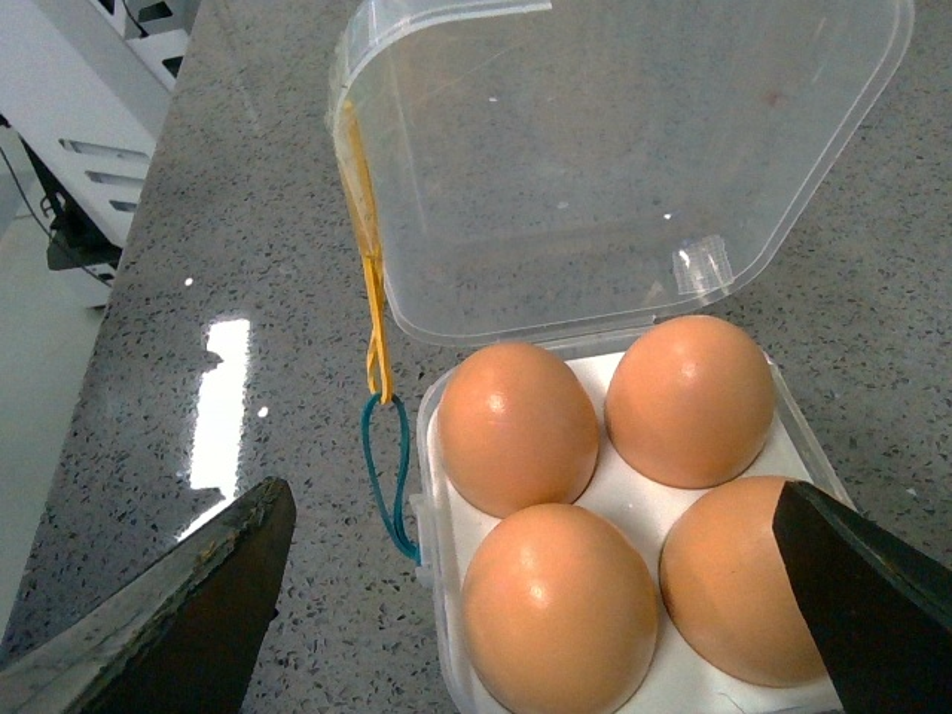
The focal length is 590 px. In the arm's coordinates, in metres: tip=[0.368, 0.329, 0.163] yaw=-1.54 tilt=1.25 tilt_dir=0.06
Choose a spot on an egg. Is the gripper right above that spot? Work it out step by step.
Egg: at (560, 603)
Spot straight below the gripper: (523, 562)
Offset right in the picture ≈ 0.007 m
Offset up in the picture ≈ -0.008 m
Picture right, in the arm's axes = (cos(yaw), sin(yaw)) = (cos(-1.54), sin(-1.54)) = (0.031, -1.000)
Picture up, in the arm's axes = (-sin(yaw), cos(yaw)) = (1.000, 0.031)
Move = offset right · picture right + offset up · picture up = 0.007 · (0.031, -1.000) + (-0.008) · (1.000, 0.031) = (-0.008, -0.007) m
Goal = tip + move = (0.368, 0.329) + (-0.008, -0.007) = (0.360, 0.322) m
Length of the move = √((-0.008)² + (-0.007)²) = 0.011 m
Lined up (within 0.02 m)? 0.011 < 0.02, so yes
